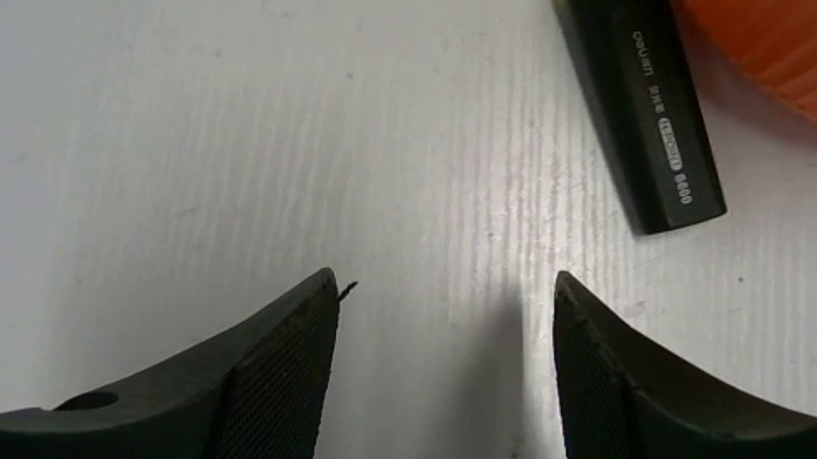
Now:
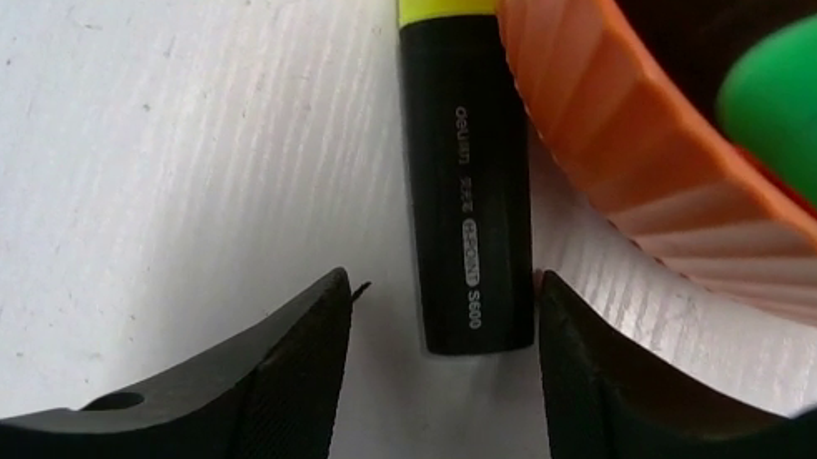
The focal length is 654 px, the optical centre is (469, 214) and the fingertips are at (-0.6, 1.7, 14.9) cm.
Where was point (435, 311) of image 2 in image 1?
[647, 198]
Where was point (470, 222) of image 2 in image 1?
[664, 120]
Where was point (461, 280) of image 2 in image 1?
[666, 167]
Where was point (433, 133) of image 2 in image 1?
[616, 56]
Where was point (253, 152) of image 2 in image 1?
[449, 101]
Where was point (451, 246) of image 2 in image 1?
[652, 142]
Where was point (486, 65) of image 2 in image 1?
out of view
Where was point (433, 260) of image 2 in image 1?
[637, 156]
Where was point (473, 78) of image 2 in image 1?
[633, 10]
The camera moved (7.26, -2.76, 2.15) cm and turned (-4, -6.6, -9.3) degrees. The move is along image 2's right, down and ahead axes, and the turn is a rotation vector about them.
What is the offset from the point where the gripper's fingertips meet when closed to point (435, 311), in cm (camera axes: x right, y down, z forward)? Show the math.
Match in image 1: (647, 198)
Lens distortion: small
Corrected for the turn = (647, 198) rotated by (4, 6.6, 9.3) degrees = (735, 187)
Disparity in x = 735 - 435 = 300 px
Pixels from centre = 735 - 469 = 266 px
Depth = (focal length × move right - pixels from centre × move ahead) / disparity = (654 × 7.26 - 266 × 2.15) / 300 = (4748.04 - 571.9) / 300 = 4176.14 / 300 = 13.9 cm
Right of the camera = (x - centre x) × depth / focal length = (435 - 469) × 13.9 / 654 = -0.7 cm
Down from the camera = (y - centre y) × depth / focal length = (311 - 214) × 13.9 / 654 = 2.1 cm
From the fingertips = (right, down, depth) - fingertips = (-0.7, 2.1, 13.9) - (-0.6, 1.7, 14.9) = (-0.1, 0.4, -1.0) cm
Between the fingers? yes
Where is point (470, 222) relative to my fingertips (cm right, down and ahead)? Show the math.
Match in image 1: (664, 120)
Lens distortion: small
Corrected for the turn = (664, 120) rotated by (4, 6.6, 9.3) degrees = (769, 109)
Disparity in x = 769 - 470 = 299 px
Pixels from centre = 769 - 469 = 300 px
Depth = (focal length × move right - pixels from centre × move ahead) / disparity = (654 × 7.26 - 300 × 2.15) / 299 = (4748.04 - 645) / 299 = 4103.04 / 299 = 13.7 cm
Right of the camera = (x - centre x) × depth / focal length = (470 - 469) × 13.7 / 654 = 0.0 cm
Down from the camera = (y - centre y) × depth / focal length = (222 - 214) × 13.7 / 654 = 0.2 cm
From the fingertips = (right, down, depth) - fingertips = (0.0, 0.2, 13.7) - (-0.6, 1.7, 14.9) = (0.6, -1.5, -1.2) cm
Between the fingers? no
